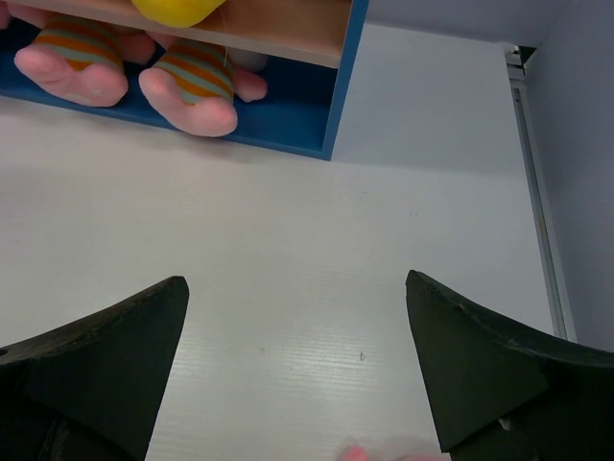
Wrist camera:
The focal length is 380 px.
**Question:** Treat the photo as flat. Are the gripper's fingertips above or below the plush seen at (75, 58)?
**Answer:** In the photo, the gripper's fingertips are below the plush seen at (75, 58).

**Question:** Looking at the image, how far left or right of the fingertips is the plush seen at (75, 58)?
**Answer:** Close to 0.220m to the left.

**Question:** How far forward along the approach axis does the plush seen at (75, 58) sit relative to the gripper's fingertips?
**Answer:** About 0.284m, forward only.

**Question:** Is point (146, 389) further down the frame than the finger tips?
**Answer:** Yes.

